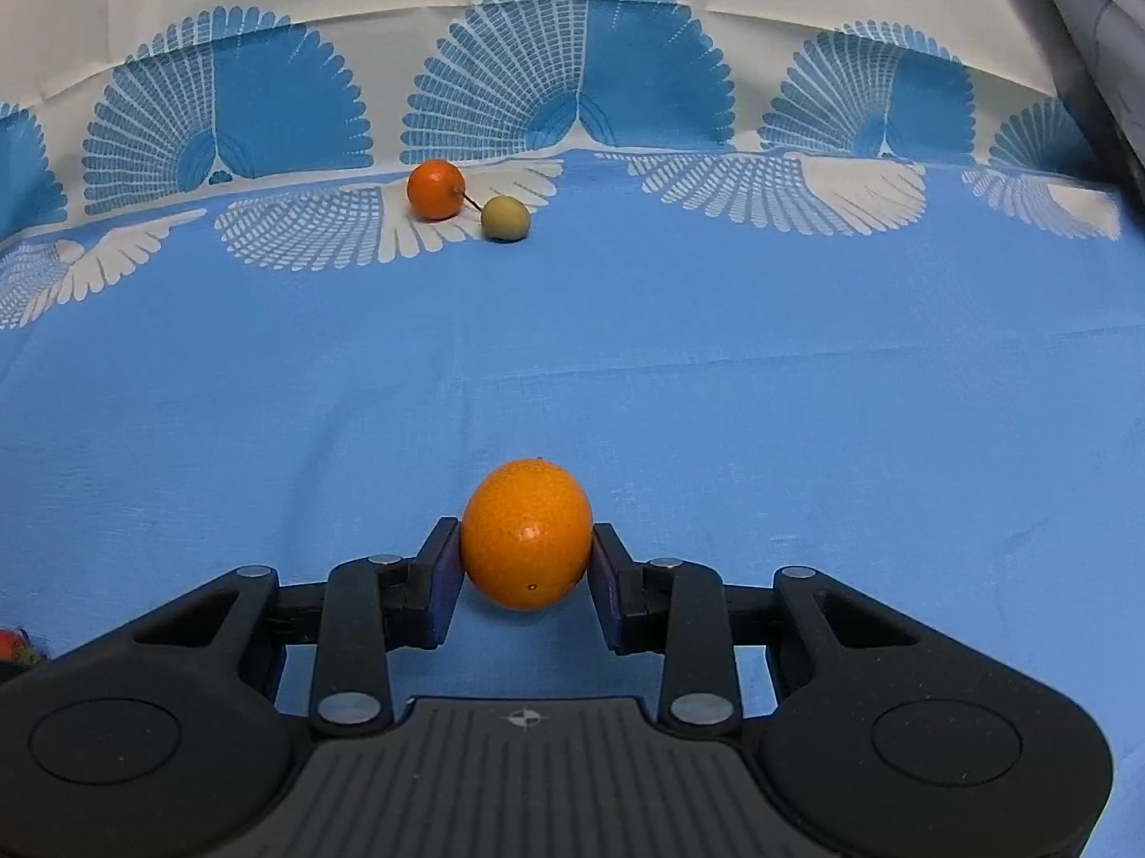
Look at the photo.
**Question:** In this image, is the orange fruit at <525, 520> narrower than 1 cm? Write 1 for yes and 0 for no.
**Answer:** 0

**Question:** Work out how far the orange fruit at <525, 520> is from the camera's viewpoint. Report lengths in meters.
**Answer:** 0.125

